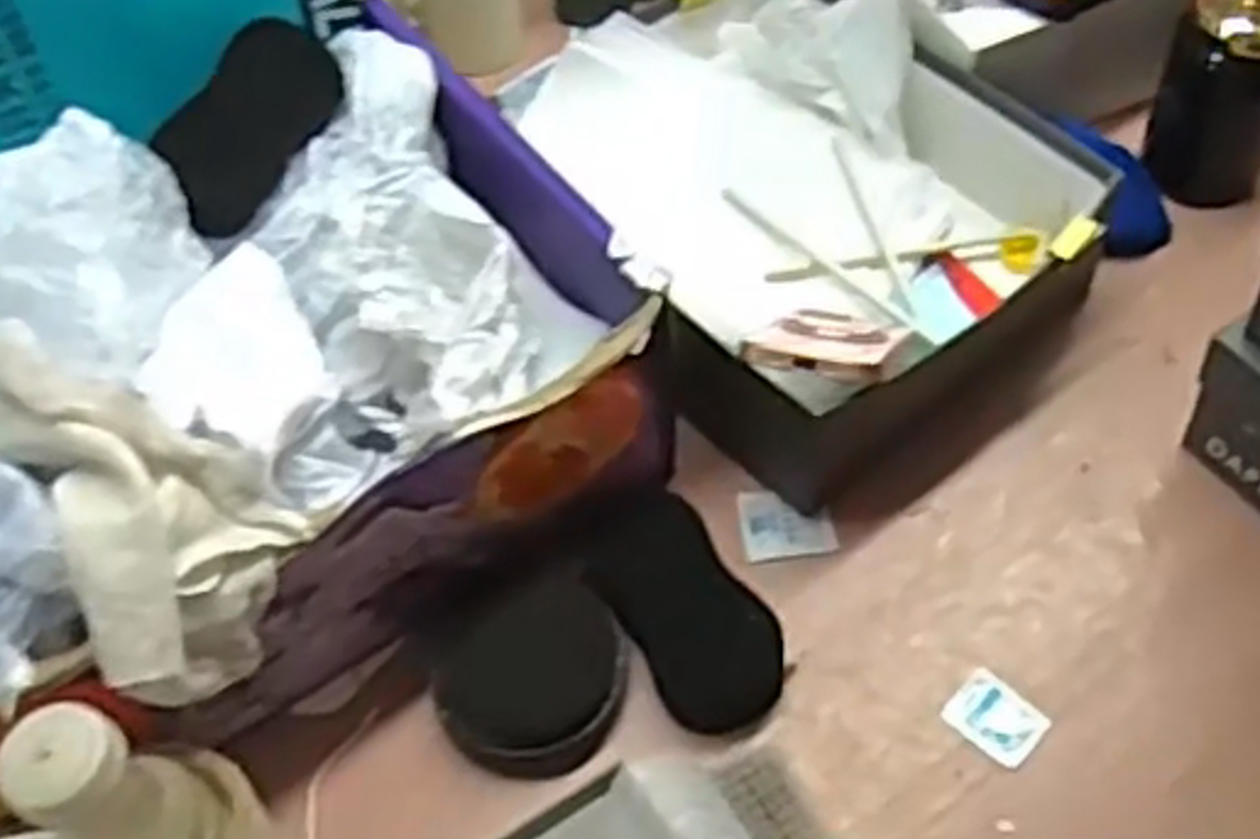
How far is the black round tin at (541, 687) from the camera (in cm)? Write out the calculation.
Endpoints: (543, 573), (541, 781)
Real size: about 10.2 cm
Apparent size = sqrt((543 - 541)^2 + (781 - 573)^2) = 208 px
Focal length: about 1450 px
Depth = focal length * real size / apparent size = 1450 * 10.2 / 208 = 71.1 cm
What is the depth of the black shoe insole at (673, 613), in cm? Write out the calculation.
Endpoints: (628, 504), (759, 727)
Real size: about 13.1 cm
Apparent size = sqrt((759 - 628)^2 + (727 - 504)^2) = 259 px
Depth = focal length * real size / apparent size = 1450 * 13.1 / 259 = 73.3 cm
